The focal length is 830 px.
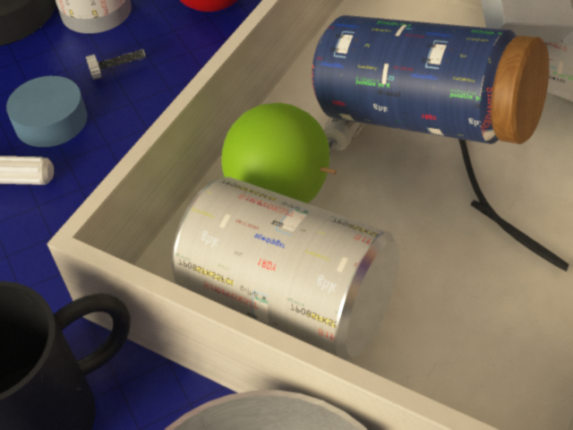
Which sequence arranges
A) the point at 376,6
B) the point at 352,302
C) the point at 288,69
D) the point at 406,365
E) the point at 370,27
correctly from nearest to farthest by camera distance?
the point at 352,302
the point at 406,365
the point at 370,27
the point at 288,69
the point at 376,6

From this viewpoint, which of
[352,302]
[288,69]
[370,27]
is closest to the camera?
[352,302]

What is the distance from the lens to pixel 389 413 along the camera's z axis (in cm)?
40.1

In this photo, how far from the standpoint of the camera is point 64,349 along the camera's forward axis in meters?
0.425

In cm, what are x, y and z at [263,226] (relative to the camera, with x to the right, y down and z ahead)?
(-1.2, 0.6, 43.8)

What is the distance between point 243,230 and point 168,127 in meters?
0.111

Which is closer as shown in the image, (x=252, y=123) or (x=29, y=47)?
(x=252, y=123)

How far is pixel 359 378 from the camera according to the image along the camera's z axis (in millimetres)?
400

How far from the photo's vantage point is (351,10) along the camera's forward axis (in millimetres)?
694

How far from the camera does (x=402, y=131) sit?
60.2 cm

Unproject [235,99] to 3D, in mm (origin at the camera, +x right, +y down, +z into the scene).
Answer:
(-36, -82, 585)

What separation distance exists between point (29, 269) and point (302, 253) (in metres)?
0.214

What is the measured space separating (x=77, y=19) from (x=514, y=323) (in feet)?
1.410

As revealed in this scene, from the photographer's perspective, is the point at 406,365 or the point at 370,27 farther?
the point at 370,27

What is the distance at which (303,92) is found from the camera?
633 mm

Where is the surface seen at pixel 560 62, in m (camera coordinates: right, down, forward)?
(0.192, -0.107, 0.578)

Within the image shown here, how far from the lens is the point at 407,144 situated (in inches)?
23.37

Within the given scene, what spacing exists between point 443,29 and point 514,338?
0.192 m

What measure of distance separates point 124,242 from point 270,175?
0.104 metres

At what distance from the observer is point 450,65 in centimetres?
48.9

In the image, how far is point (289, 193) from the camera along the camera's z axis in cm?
49.8

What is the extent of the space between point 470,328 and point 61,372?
0.238 meters

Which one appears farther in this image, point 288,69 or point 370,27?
point 288,69
